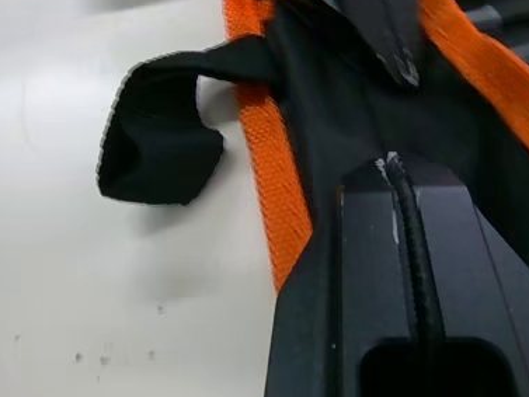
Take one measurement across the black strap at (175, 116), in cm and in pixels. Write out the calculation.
Real span ≈ 4.1 cm
Edges: (118, 200), (228, 42)
Apparent span = √((228 - 118)² + (200 - 42)²) = 193 px
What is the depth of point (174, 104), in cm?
11.3
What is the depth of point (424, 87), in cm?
11.8
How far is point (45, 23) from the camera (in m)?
0.149
